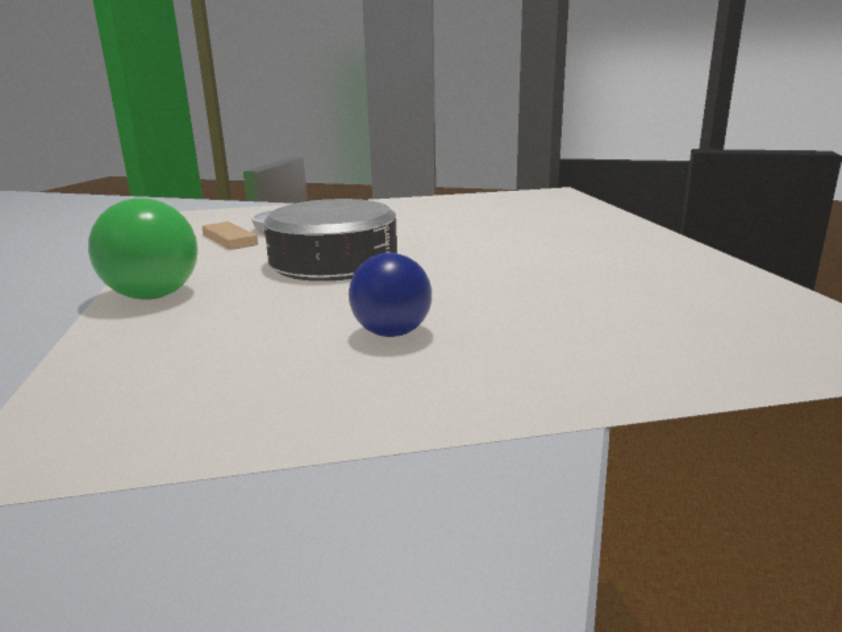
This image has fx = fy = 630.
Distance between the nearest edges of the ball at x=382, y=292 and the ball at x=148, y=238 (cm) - 11 cm
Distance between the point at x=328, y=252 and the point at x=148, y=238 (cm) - 10 cm
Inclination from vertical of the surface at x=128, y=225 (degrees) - 41 degrees
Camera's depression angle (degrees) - 22 degrees
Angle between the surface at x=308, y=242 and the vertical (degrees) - 0 degrees
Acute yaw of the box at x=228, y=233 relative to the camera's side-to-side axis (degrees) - 54 degrees
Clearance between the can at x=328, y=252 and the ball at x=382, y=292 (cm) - 7 cm
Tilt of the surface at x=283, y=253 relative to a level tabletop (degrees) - 90 degrees
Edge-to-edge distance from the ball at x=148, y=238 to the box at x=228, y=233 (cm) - 7 cm
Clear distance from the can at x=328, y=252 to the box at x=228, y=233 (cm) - 4 cm
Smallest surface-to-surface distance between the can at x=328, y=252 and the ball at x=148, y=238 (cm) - 4 cm
